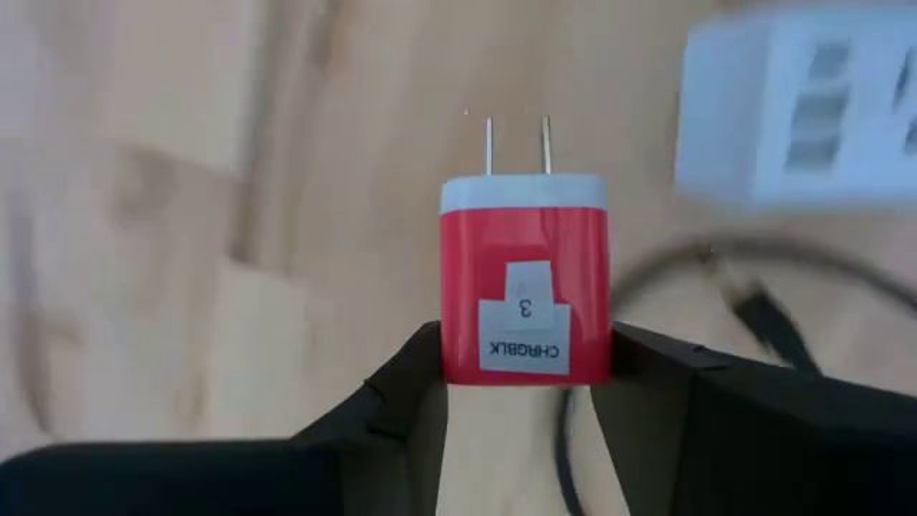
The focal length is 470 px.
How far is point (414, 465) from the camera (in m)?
0.061
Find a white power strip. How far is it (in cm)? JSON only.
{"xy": [797, 123], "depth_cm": 11.3}
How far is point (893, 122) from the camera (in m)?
0.111
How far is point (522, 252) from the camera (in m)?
0.080
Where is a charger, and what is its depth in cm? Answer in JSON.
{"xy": [523, 221], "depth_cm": 8.0}
